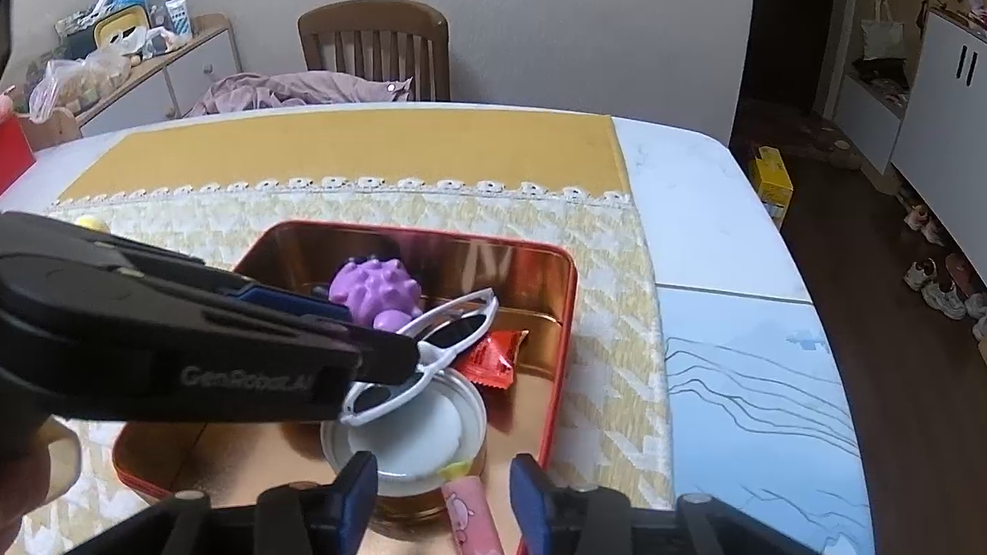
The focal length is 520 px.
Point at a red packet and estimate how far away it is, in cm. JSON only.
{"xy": [492, 359], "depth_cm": 25.6}
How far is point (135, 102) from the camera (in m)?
0.816
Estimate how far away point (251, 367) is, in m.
0.105
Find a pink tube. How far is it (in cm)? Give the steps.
Pixel: (473, 530)
Edges: (453, 539), (495, 525)
Size in pixels = sqrt((495 - 453)**2 + (539 - 525)**2) = 44 px
Actual size ~ 1.7 cm
Distance from the camera = focal length * actual size / size in pixels = 520 * 1.7 / 44 = 20.1 cm
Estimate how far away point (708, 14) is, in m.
0.883
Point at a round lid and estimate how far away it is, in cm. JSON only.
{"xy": [403, 429], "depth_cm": 23.1}
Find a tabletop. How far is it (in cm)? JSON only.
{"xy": [687, 181], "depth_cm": 41.5}
